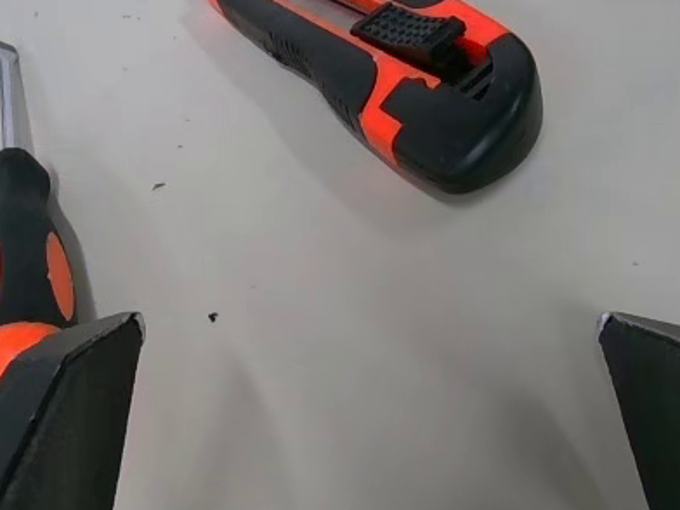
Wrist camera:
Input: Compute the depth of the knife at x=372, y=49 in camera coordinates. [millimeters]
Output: ~155 mm
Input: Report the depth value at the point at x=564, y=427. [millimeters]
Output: ~108 mm
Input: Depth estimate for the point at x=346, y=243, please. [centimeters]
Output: ~14.3 cm
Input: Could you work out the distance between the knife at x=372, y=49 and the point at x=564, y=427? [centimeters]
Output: ~9.1 cm
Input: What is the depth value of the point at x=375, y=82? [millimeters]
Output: ~149 mm
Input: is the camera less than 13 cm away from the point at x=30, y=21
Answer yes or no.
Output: no
